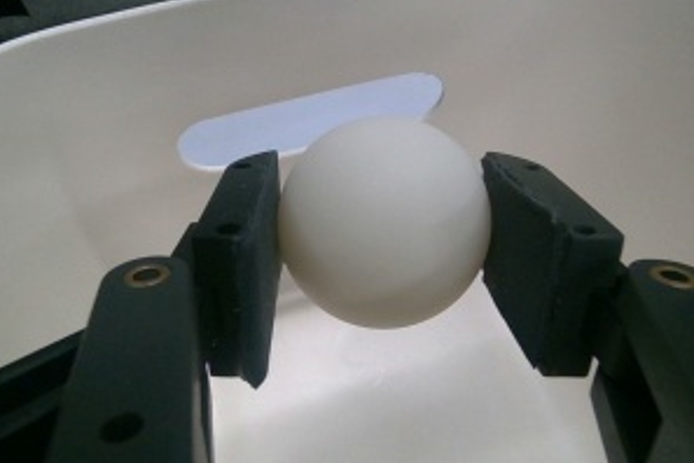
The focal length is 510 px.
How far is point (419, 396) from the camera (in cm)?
21.1
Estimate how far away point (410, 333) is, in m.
0.224
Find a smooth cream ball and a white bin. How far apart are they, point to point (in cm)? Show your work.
Smooth cream ball: at (384, 199), depth: about 10.0 cm
White bin: at (615, 80), depth: about 13.8 cm
Gap in the image plane: about 7.5 cm
Depth gap = 13.8 - 10.0 = 3.8 cm
Distance = sqrt(gap in the image plane^2 + depth gap^2) = sqrt(7.5^2 + 3.8^2) = 8.4 cm
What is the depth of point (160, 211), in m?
0.166
